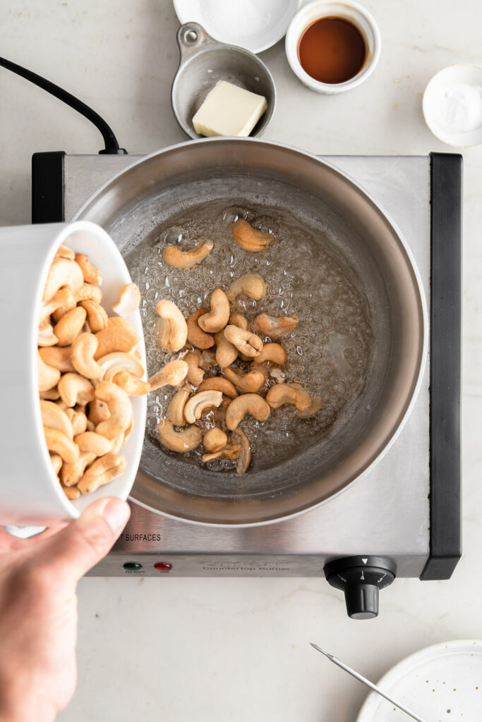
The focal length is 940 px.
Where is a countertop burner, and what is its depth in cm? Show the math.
Location: (404, 474)
Edges: (329, 156), (351, 614)
Size in the image = sqrt((351 - 329)^2 + (614 - 156)^2) = 459 px
True size: about 28.7 cm
Distance = focal length * true size / size in the image = 940 * 28.7 / 459 = 58.8 cm
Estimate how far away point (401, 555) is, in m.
0.582
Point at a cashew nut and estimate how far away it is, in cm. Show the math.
Location: (115, 410)
Edges: (109, 381), (115, 438)
Size in the image = sqrt((115 - 109)^2 + (438 - 381)^2) = 57 px
True size: about 2.8 cm
Distance = focal length * true size / size in the image = 940 * 2.8 / 57 = 46.2 cm
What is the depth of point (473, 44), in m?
0.688
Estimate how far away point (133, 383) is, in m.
0.475
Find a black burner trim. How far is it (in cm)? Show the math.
Location: (446, 364)
Edges: (443, 577), (446, 153)
Size in the image = sqrt((446 - 443)^2 + (577 - 153)^2) = 424 px
True size: about 26.7 cm
Distance = focal length * true size / size in the image = 940 * 26.7 / 424 = 59.2 cm
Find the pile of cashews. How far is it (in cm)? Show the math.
Location: (219, 359)
Edges: (223, 456), (236, 222)
Size in the image = sqrt((236 - 223)^2 + (456 - 222)^2) = 234 px
True size: about 14.7 cm
Distance = focal length * true size / size in the image = 940 * 14.7 / 234 = 59.1 cm
